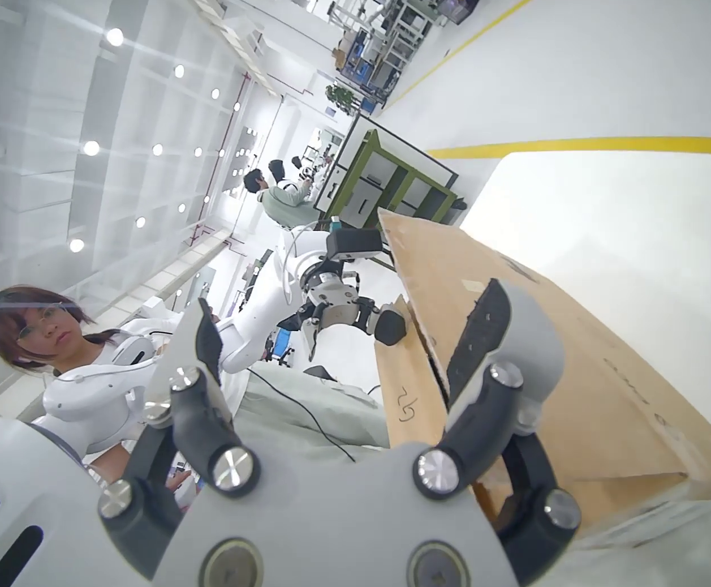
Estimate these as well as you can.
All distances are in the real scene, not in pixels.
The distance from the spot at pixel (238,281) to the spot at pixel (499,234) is 637 cm.
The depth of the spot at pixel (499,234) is 52 cm.
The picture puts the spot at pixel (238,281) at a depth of 612 cm.
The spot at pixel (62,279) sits 369 cm from the camera.
